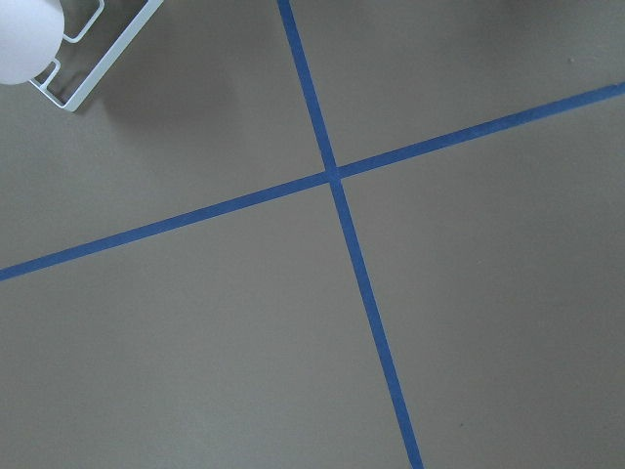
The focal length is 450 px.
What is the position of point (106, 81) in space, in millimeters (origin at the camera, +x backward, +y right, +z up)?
(-393, -179, 135)

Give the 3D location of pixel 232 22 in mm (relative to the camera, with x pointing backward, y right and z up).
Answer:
(-381, -67, 180)

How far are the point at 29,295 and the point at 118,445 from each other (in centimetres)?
15.5

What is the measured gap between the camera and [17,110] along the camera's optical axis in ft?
1.319

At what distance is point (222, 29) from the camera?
38.2 cm

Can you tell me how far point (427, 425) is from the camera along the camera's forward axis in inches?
14.85

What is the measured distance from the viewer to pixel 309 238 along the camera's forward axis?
1.252 ft

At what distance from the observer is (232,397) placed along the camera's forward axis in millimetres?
392

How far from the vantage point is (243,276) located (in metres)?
0.388

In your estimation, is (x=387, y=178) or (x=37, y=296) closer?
(x=387, y=178)

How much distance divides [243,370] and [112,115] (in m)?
0.248

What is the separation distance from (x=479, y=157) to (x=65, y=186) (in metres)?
0.355

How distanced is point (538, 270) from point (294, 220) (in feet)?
0.661

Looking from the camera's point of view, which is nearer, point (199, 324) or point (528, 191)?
point (528, 191)

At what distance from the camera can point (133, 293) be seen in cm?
39.7

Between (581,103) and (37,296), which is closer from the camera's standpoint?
(581,103)

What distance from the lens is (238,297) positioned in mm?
389

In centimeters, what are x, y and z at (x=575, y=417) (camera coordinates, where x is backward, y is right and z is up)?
(-36.5, 21.2, -14.6)

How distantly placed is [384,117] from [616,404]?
297 millimetres

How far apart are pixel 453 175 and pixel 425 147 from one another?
1.28 inches

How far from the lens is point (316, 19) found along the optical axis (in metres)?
0.375
